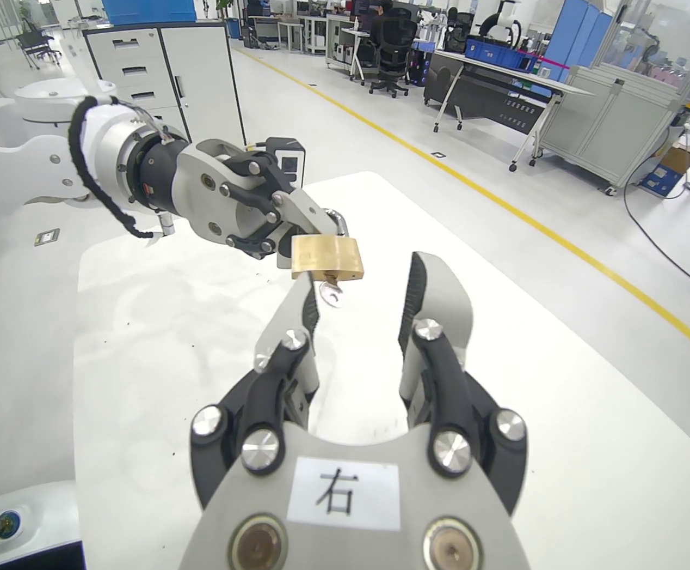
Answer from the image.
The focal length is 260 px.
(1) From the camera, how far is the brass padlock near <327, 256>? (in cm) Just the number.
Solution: 17.4
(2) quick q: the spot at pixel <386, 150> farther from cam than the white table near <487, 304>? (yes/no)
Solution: yes
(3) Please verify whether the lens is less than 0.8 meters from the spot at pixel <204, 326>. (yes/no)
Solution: yes
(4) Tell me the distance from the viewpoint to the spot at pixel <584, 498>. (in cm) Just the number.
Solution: 22.9
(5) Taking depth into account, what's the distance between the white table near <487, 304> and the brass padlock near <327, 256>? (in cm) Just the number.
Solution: 31.2
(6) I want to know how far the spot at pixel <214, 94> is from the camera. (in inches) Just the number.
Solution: 64.3
